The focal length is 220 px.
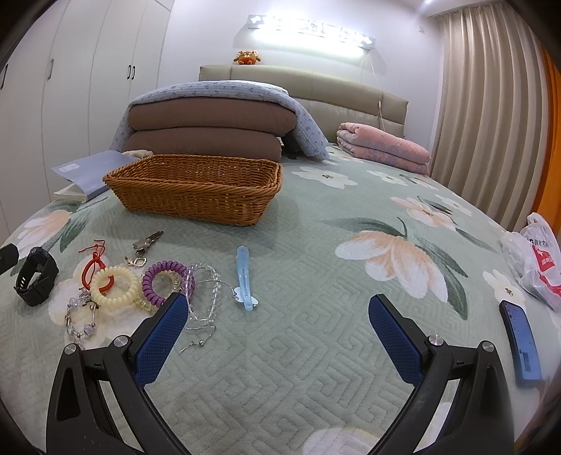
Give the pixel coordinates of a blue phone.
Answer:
(521, 341)

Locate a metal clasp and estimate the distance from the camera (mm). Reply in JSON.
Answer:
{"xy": [146, 243], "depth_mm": 220}

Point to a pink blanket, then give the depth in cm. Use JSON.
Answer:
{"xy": [382, 146], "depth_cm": 115.9}

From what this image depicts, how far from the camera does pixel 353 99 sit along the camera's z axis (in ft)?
4.94

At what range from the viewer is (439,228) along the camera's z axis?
0.41 metres

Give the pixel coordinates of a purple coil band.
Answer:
[164,278]

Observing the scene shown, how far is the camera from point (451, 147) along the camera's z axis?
140.2 cm

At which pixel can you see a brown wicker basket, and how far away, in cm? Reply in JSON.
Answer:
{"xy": [196, 191], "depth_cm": 24.7}

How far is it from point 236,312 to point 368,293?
0.450 ft

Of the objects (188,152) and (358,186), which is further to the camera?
(188,152)

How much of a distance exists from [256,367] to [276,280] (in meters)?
0.10

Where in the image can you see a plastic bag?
[534,259]

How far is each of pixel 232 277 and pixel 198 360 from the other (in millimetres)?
96

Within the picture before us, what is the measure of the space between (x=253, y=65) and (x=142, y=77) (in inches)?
39.01

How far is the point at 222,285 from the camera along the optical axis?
0.20 metres

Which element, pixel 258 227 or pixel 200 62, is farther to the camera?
pixel 200 62

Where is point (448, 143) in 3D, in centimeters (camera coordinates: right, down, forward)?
(161.3, -85.9, 144.3)

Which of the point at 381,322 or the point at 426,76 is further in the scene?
the point at 426,76

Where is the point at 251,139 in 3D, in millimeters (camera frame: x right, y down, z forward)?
(-93, -318, 678)

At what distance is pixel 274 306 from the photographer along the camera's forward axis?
0.18 m

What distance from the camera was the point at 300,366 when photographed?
0.445 feet

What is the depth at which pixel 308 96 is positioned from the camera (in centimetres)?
149.9

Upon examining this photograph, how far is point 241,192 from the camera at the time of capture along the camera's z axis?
24.9 centimetres
